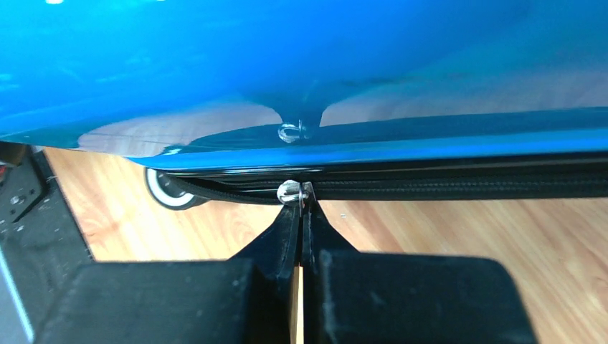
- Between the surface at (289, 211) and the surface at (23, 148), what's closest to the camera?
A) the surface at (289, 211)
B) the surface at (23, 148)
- A
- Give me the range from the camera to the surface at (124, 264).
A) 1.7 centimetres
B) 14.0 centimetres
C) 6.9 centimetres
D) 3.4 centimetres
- D
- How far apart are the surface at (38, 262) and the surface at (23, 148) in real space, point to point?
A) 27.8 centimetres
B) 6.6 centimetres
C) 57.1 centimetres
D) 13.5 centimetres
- D
